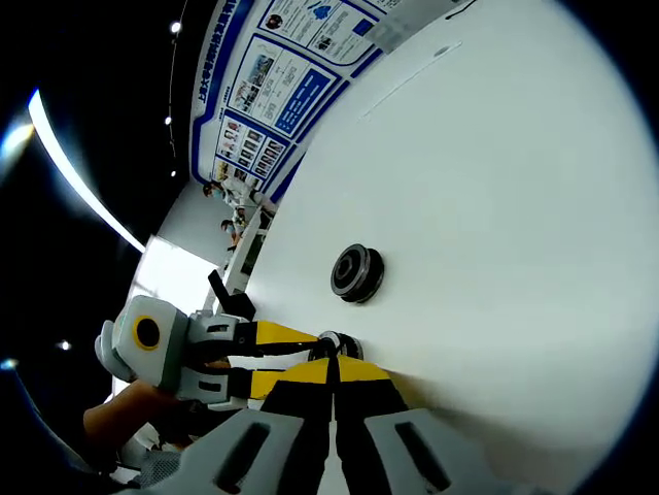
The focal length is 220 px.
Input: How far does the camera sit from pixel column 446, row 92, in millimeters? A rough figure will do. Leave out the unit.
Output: 171
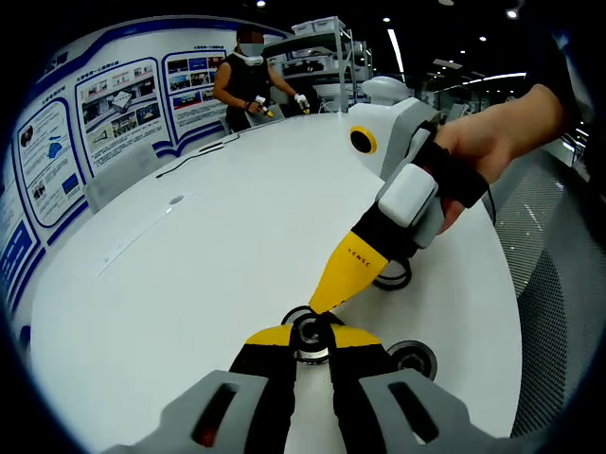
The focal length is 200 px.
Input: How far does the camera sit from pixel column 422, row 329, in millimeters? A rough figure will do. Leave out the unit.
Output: 129
